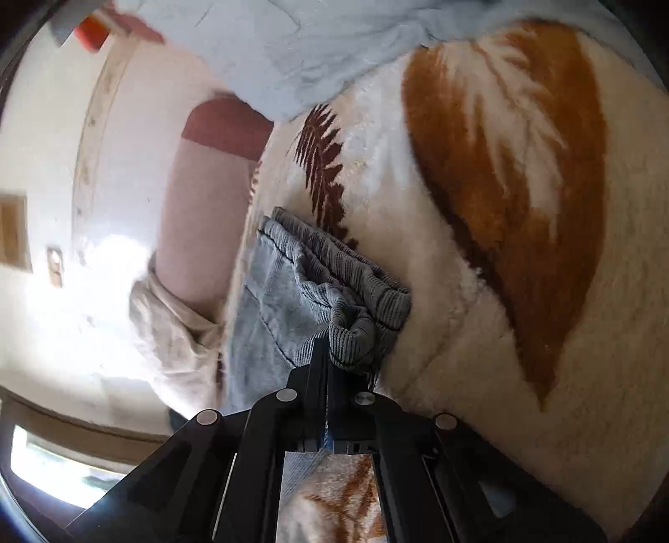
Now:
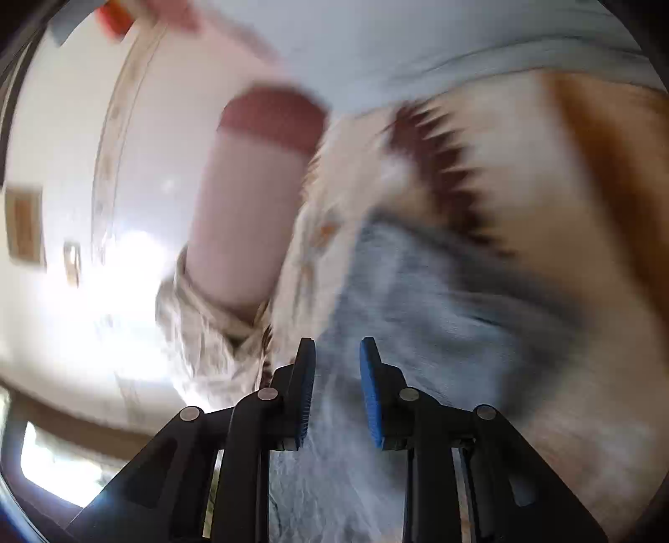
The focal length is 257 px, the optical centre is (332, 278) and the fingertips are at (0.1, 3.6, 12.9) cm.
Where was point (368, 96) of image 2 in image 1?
[289, 102]
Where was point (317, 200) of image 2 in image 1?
[256, 202]
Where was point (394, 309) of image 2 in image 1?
[272, 295]
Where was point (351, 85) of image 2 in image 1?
[273, 93]
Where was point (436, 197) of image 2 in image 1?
[318, 191]
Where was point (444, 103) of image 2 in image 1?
[337, 102]
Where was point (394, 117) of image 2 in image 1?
[306, 121]
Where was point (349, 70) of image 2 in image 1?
[267, 80]
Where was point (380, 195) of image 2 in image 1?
[286, 196]
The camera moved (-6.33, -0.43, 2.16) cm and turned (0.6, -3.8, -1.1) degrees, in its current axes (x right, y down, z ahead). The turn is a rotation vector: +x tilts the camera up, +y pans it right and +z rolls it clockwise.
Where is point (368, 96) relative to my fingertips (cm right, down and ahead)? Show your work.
In image 1: (289, 102)
Lens distortion: too large to triangulate
Estimated depth ≈ 20.9 cm
Right of the camera ≈ 3.6 cm
Down from the camera ≈ -18.3 cm
Offset = (right, down, depth) - fingertips = (3.6, -18.3, 20.9) - (0.1, 3.6, 12.9) = (3.5, -21.9, 8.0) cm
Between the fingers? no
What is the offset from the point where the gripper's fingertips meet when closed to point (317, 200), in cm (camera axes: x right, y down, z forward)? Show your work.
In image 1: (256, 202)
Lens distortion: too large to triangulate
Estimated depth ≈ 33.1 cm
Right of the camera ≈ -2.0 cm
Down from the camera ≈ -10.4 cm
Offset = (right, down, depth) - fingertips = (-2.0, -10.4, 33.1) - (0.1, 3.6, 12.9) = (-2.1, -14.0, 20.2) cm
Between the fingers? no
